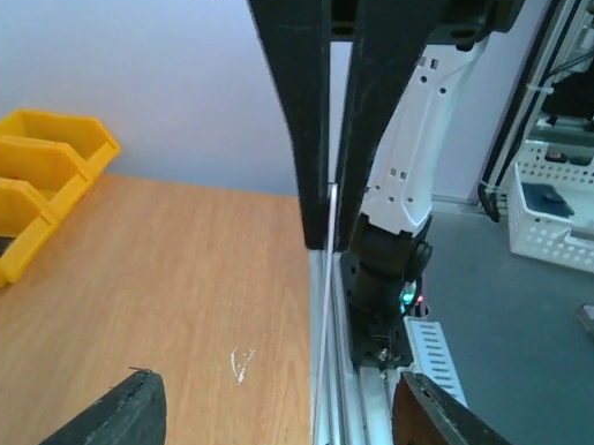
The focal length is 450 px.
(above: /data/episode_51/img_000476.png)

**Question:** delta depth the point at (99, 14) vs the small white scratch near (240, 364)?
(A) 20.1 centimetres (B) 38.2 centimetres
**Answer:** A

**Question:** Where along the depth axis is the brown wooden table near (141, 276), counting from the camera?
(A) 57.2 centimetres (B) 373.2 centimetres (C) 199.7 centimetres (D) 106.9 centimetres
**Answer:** A

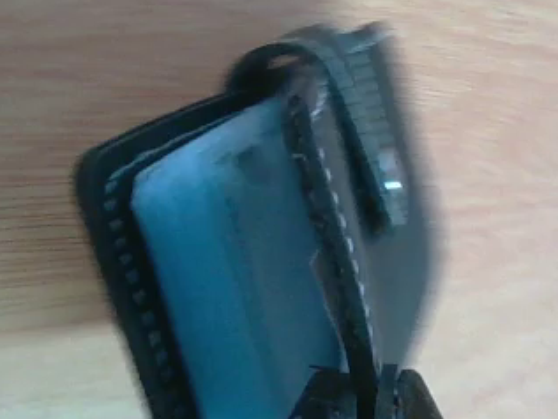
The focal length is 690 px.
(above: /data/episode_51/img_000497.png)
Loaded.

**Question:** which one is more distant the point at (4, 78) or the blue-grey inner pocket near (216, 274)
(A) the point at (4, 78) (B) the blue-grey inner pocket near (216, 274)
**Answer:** A

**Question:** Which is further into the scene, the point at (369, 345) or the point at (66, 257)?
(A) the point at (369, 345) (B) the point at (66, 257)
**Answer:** B

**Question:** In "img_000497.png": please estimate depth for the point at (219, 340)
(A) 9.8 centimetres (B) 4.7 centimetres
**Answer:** A

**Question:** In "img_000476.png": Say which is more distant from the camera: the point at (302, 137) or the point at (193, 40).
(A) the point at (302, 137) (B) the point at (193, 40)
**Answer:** B

